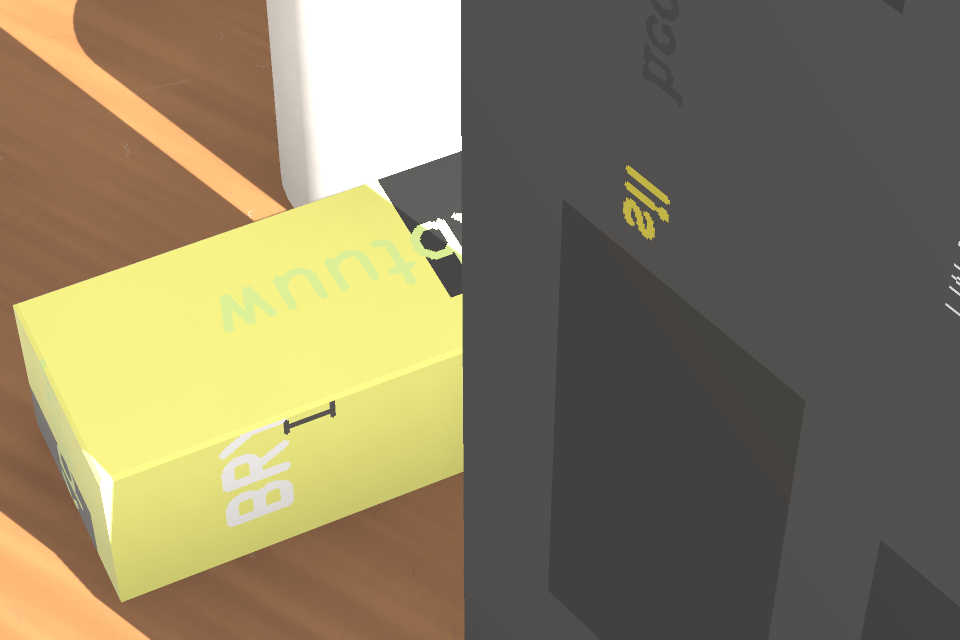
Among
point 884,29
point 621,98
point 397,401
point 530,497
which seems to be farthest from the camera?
point 397,401

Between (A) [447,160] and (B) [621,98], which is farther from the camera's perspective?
(A) [447,160]

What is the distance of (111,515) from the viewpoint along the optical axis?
0.474 metres

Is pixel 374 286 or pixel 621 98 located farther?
pixel 374 286

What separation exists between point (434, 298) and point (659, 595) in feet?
0.373

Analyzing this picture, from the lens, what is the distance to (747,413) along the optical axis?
347mm

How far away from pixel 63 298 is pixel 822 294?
21.4cm

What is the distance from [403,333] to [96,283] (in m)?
0.061

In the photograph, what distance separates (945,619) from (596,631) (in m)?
0.098

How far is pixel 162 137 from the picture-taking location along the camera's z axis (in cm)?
57.6

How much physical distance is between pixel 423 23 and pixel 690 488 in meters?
0.163

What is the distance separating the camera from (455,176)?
1.690ft

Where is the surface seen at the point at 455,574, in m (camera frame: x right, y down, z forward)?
(-0.005, 0.049, 0.500)

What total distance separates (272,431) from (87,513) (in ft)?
0.146

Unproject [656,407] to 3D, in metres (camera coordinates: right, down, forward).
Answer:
(0.025, 0.012, 0.366)

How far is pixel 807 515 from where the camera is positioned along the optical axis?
349 mm

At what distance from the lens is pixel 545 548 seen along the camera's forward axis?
0.421 meters

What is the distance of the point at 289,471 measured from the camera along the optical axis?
1.603ft

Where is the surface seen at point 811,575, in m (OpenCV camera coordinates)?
(0.046, 0.035, 0.356)

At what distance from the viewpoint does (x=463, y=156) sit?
37.3cm

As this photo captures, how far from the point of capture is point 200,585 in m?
0.498

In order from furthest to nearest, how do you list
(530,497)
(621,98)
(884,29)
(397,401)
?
(397,401), (530,497), (621,98), (884,29)

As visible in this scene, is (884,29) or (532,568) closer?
(884,29)
